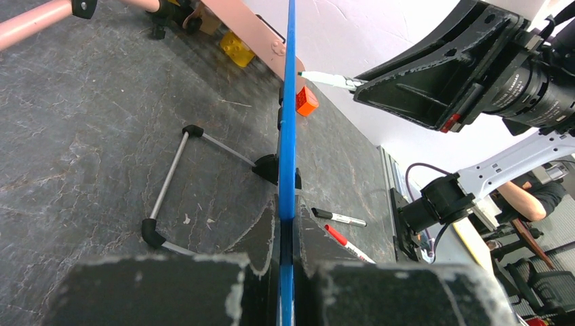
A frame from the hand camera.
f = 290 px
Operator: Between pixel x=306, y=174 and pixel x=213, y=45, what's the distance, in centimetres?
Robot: It's about 27.3 cm.
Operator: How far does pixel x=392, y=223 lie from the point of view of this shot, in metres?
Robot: I'd estimate 0.614 m.
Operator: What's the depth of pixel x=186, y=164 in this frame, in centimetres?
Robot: It's 30.9 cm away.
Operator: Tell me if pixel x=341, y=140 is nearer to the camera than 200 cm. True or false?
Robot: true
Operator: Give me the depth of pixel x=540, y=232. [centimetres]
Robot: Looks like 292.0 cm.
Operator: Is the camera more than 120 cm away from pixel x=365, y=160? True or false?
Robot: false
